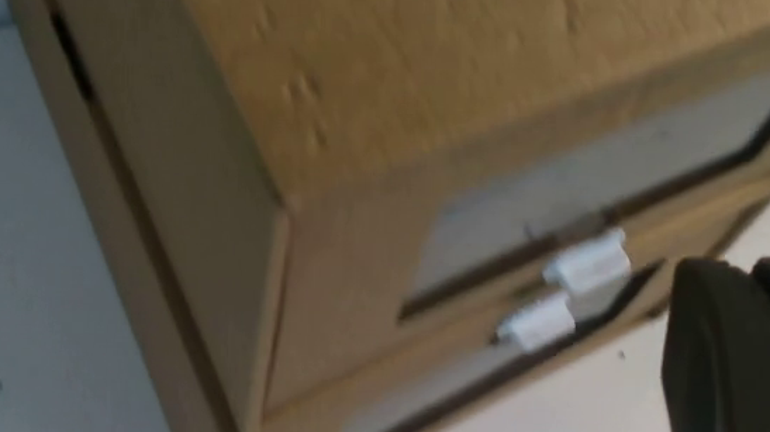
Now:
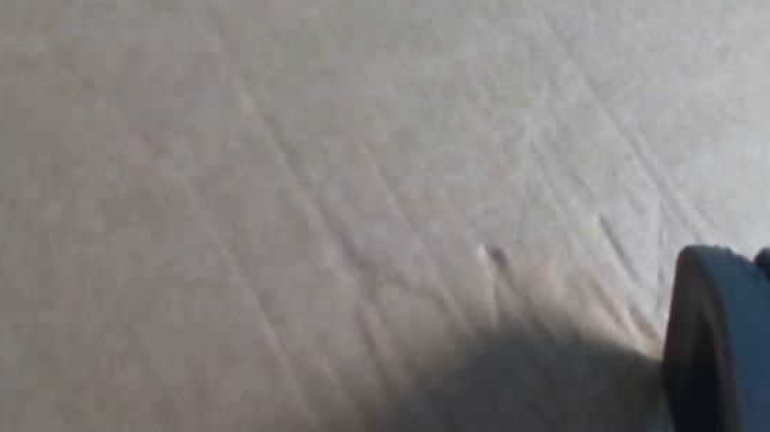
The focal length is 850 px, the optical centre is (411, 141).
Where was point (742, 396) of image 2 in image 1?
on the gripper
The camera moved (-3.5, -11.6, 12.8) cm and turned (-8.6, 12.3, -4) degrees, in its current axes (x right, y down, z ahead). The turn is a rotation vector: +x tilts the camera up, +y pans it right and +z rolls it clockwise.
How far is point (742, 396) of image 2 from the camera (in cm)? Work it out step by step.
Match in image 1: it moves with the camera, so can't triangulate
Estimated depth ≈ 8.1 cm
